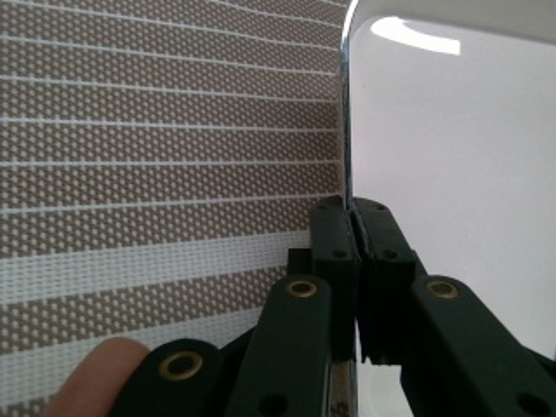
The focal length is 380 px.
Where along the depth axis is point (73, 200), counting from the camera?
[a] 5.4 cm [b] 11.0 cm
-> [b] 11.0 cm
how far is it point (167, 235) to the tray seen at (483, 183)
[a] 18.7 cm [b] 31.4 cm [c] 11.2 cm
-> [c] 11.2 cm
what's the real distance point (73, 200) to point (433, 261)
[a] 10.8 cm [b] 41.3 cm [c] 21.2 cm [d] 80.5 cm
-> [a] 10.8 cm
Where along the depth axis is the tray seen at (483, 183), counting from the camera?
[a] 13.3 cm [b] 7.9 cm
-> [a] 13.3 cm
How far does point (433, 261) lie from the point of view of this shot?
[a] 11.8 cm [b] 5.8 cm
-> [a] 11.8 cm
